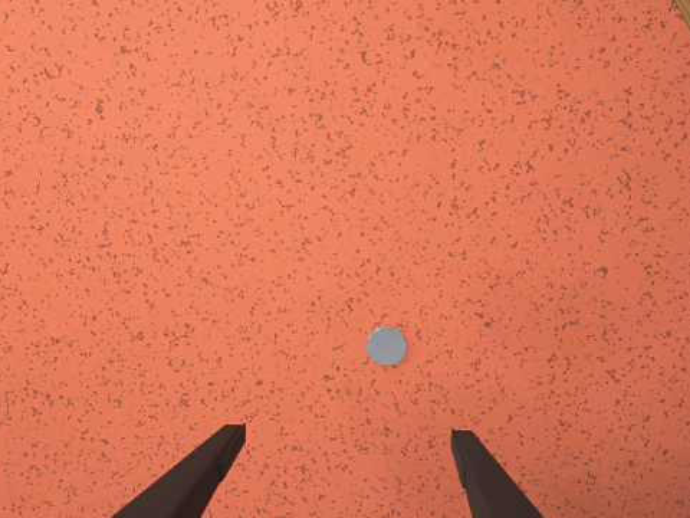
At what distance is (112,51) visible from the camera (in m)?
0.24

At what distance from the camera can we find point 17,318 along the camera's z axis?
260 mm

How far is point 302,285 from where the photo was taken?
0.24 meters

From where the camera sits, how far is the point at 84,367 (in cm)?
25.9

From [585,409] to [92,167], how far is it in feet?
1.02

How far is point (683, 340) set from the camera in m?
0.22

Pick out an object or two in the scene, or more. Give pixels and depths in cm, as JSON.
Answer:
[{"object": "coin", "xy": [385, 346], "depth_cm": 23.4}]

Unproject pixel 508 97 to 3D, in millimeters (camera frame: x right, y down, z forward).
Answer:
(88, -86, 213)

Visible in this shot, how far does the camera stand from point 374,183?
0.23 meters

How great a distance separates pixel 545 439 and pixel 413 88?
0.21m

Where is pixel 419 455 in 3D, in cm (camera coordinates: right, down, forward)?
(4.5, 11.6, 24.1)

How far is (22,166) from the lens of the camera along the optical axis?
249 mm

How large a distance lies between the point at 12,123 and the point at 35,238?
0.07 metres

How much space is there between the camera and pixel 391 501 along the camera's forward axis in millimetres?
246

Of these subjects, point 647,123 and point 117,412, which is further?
point 117,412

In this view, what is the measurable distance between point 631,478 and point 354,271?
20.3cm
